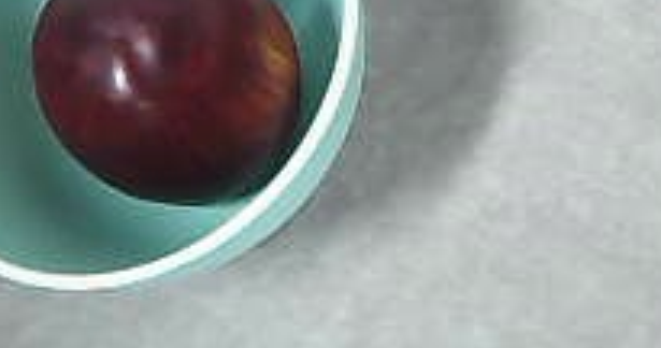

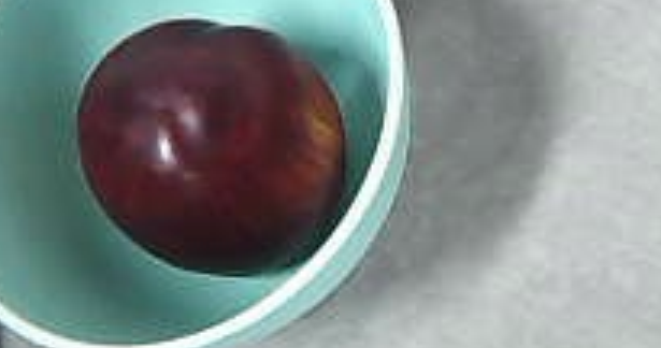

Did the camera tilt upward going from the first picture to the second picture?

yes

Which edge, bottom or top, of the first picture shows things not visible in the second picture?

bottom

